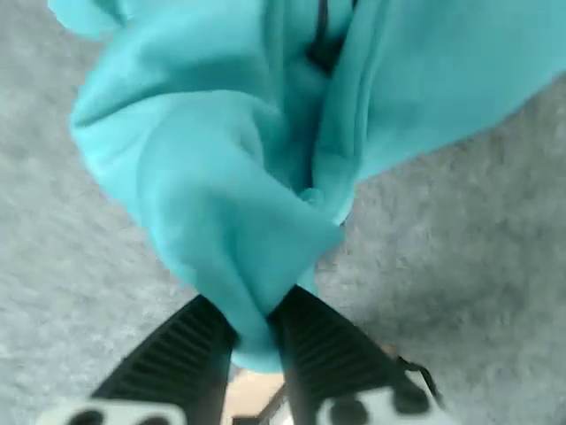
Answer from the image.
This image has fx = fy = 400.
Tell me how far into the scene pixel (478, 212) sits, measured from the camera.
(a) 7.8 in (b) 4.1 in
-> a
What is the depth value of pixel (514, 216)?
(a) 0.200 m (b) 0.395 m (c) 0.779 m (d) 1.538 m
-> a
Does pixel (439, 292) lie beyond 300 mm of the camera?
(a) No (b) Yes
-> a
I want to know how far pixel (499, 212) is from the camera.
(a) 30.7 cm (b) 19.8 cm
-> b
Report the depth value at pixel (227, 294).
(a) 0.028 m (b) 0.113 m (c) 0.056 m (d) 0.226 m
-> b
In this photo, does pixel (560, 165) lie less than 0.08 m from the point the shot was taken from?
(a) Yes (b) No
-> b
